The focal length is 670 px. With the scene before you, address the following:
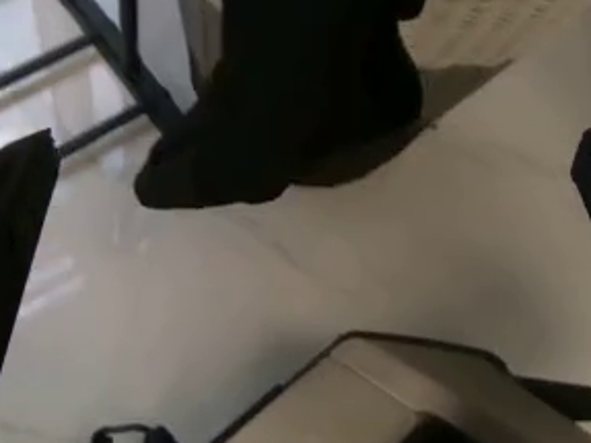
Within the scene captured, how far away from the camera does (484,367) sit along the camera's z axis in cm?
66.3

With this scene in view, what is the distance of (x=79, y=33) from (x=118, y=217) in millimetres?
309

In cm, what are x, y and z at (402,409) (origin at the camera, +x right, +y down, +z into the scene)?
(9.3, 16.5, 61.4)

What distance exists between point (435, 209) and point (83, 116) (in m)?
0.526

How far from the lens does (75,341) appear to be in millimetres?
806

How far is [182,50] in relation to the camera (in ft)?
3.288

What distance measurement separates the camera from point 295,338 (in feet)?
2.867

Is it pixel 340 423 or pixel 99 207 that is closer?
pixel 340 423

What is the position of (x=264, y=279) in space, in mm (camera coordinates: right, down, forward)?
(-43, 76, 895)

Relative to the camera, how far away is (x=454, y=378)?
0.640m

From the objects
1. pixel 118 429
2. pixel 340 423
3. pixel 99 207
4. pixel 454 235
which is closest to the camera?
pixel 340 423

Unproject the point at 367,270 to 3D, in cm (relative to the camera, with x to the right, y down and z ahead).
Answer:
(9.6, 6.7, 93.5)

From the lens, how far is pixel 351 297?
3.000 ft

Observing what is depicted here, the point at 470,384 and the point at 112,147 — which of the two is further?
the point at 112,147

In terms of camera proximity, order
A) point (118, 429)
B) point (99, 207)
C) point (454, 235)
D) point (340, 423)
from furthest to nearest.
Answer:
point (454, 235) > point (99, 207) > point (118, 429) > point (340, 423)

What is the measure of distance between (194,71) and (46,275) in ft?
1.055

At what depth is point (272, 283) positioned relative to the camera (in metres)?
0.895

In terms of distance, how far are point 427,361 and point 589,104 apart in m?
0.715

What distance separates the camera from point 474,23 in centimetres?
63.8

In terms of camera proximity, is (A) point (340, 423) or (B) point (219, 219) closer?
(A) point (340, 423)

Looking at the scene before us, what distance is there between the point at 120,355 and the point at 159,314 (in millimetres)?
69

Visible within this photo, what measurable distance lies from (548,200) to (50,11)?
818 mm

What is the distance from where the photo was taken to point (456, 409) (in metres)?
0.624
